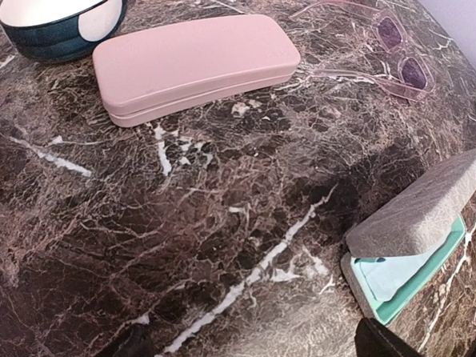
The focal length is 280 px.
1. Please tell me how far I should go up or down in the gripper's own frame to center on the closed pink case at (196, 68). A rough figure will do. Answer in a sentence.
The closed pink case is 95 mm up.
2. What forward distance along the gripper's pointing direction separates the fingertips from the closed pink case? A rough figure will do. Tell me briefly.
Close to 136 mm.
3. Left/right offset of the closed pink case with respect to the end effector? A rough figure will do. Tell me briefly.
Just about 41 mm left.
